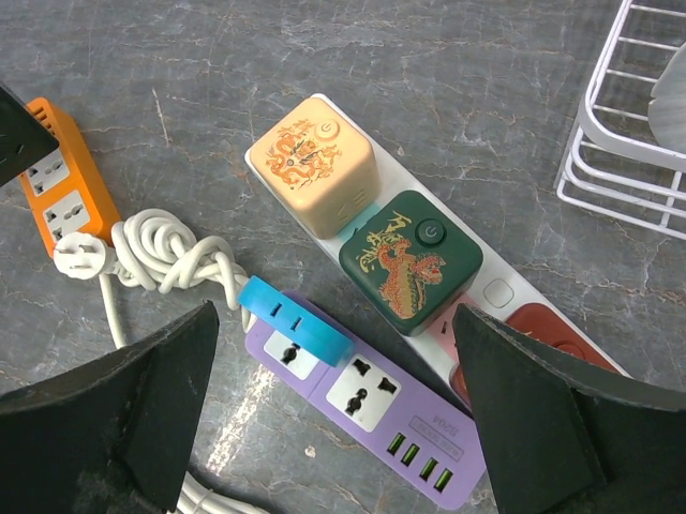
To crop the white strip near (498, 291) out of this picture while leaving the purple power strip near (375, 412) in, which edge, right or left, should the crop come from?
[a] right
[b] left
[a] right
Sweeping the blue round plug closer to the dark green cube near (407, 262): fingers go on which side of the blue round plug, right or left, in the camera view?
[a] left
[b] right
[a] left
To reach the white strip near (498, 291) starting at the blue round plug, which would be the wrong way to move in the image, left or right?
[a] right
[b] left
[b] left
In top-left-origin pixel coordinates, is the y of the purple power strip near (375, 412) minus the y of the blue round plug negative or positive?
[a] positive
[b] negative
[a] positive
